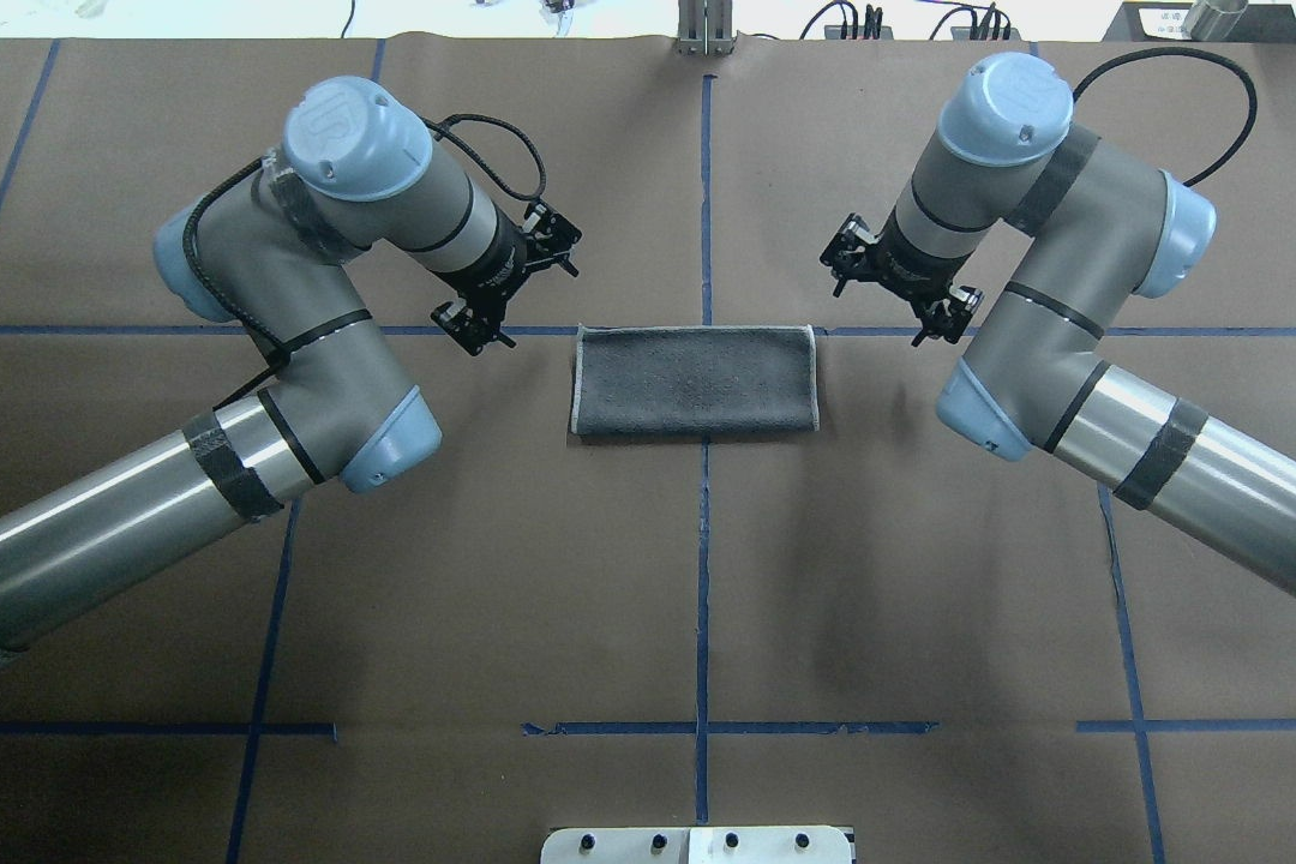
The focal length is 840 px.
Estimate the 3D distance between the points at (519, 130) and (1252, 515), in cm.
83.7
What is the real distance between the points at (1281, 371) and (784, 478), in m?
0.543
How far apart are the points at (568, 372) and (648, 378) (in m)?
0.086
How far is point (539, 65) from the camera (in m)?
1.024
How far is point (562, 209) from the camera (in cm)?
94.5
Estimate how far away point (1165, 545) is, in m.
0.819
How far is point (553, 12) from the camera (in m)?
1.193
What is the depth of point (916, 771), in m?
0.743
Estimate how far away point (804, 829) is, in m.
0.714
